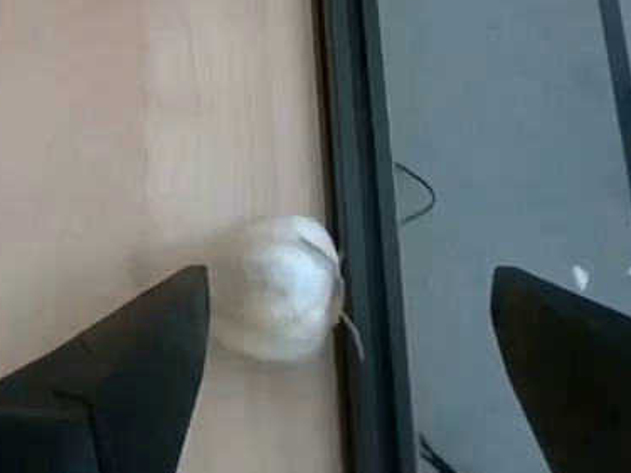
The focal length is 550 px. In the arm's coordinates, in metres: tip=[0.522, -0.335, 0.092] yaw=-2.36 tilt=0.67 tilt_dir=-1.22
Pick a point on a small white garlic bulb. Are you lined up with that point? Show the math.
Small white garlic bulb: at (271, 288)
Going straight down, the gripper lands at: (291, 300)
Gap right in the image ≈ -0.006 m
Gap up in the image ≈ 0.003 m
Image right, in the arm's axes = (cos(yaw), sin(yaw)) = (cos(-2.36), sin(-2.36)) = (-0.710, -0.704)
Image up, in the arm's axes = (-sin(yaw), cos(yaw)) = (0.704, -0.710)
Move = gap right * image right + gap up * image up = -0.006 * (-0.710, -0.704) + 0.003 * (0.704, -0.710) = (0.006, 0.002) m
New position = tip + move = (0.522, -0.335) + (0.006, 0.002) = (0.528, -0.333) m
Distance to move = sqrt(0.006^2 + 0.002^2) = 0.006 m
Lined up (within 0.02 m)? 0.006 < 0.02, so yes
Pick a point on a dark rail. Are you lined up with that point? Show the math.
Dark rail: at (347, 93)
Going straight down, the gripper lands at: (291, 300)
Gap right in the image ≈ 0.027 m
Gap up in the image ≈ 0.074 m
Image right, in the arm's axes = (cos(yaw), sin(yaw)) = (cos(-2.36), sin(-2.36)) = (-0.710, -0.704)
Image up, in the arm's axes = (-sin(yaw), cos(yaw)) = (0.704, -0.710)
Move = gap right * image right + gap up * image up = 0.027 * (-0.710, -0.704) + 0.074 * (0.704, -0.710) = (0.033, -0.072) m
New position = tip + move = (0.522, -0.335) + (0.033, -0.072) = (0.555, -0.407) m
Distance to move = sqrt(0.033^2 + (-0.072)^2) = 0.079 m
Lined up (within 0.02 m)? 0.079 >= 0.02, so no
